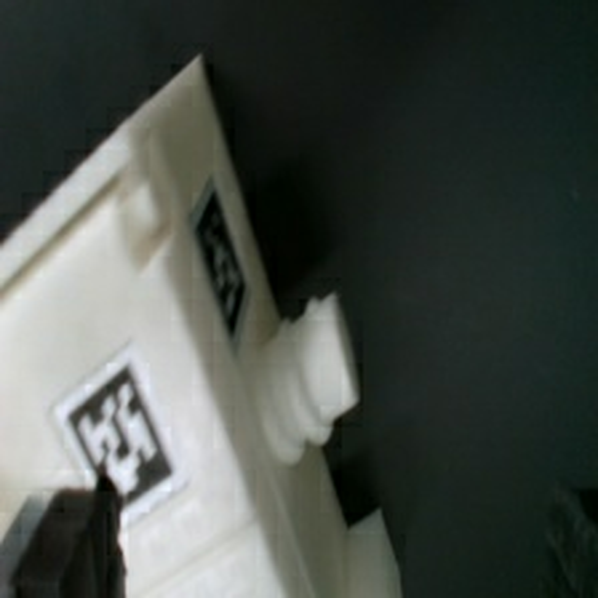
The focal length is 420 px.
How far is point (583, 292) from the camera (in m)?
0.150
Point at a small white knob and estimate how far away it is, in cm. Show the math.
Position in the image: (316, 375)
Opposite edges: (258, 394), (353, 367)
Size in the image = √((353 - 258)² + (394 - 367)²) = 99 px
Physical size ≈ 2.8 cm
Depth = focal length · physical size / size in the image = 420 · 2.8 / 99 = 11.9 cm
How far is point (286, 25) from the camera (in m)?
0.134
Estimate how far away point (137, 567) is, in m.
0.114
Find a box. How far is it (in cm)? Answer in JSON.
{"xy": [134, 321], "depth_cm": 9.6}
